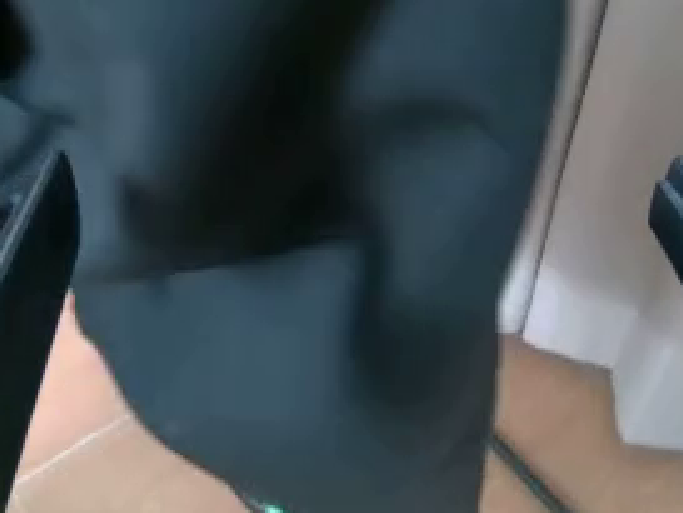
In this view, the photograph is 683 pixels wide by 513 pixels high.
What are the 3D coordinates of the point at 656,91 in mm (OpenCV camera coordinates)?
(342, -180, 876)

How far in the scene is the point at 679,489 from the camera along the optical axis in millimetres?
1188

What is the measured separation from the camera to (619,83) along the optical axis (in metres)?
0.89

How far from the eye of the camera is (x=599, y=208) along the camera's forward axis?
102.9cm

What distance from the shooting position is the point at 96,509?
1.17 metres

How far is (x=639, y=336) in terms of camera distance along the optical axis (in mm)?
1116

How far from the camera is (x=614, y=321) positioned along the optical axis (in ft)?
3.83

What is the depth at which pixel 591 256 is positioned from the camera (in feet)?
3.59

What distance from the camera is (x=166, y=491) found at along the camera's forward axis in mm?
1196

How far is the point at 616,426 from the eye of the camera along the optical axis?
1250 millimetres

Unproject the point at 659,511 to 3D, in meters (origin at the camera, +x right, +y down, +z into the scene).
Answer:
(0.452, 0.363, 1.170)

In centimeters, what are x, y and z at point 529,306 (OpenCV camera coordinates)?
(28.5, 7.6, 124.1)

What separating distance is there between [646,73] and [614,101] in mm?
50
